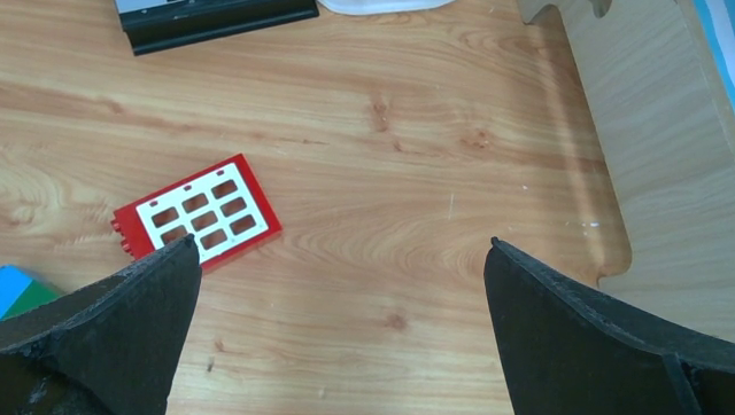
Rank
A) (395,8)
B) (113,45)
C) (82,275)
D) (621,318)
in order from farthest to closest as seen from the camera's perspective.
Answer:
(395,8), (113,45), (82,275), (621,318)

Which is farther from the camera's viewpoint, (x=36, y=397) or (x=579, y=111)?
(x=579, y=111)

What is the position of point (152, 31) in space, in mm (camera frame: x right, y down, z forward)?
(-165, -135, 367)

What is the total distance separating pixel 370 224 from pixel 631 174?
0.648ft

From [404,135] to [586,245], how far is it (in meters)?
0.182

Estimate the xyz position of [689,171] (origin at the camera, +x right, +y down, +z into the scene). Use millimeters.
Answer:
(207, -23, 325)

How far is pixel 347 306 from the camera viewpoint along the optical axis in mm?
377

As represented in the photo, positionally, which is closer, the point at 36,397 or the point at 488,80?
the point at 36,397

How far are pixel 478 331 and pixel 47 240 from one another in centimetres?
32.6

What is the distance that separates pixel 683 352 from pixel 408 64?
0.390 m

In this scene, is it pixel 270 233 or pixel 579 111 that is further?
pixel 579 111

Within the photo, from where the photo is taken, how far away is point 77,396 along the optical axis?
8.0 centimetres

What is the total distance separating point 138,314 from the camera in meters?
0.103

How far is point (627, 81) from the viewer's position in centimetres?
36.3

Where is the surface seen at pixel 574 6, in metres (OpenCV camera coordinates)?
(0.169, -0.165, 0.404)

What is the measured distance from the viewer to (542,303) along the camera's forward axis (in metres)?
0.109

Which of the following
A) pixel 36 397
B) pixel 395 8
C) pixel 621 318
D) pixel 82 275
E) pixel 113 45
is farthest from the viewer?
pixel 395 8

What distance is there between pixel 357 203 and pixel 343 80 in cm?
10.7

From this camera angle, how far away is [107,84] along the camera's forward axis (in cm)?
37.3

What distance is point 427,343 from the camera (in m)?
0.385

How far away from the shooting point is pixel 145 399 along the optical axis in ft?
0.353

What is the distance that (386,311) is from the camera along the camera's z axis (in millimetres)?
383

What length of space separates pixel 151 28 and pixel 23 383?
1.168ft
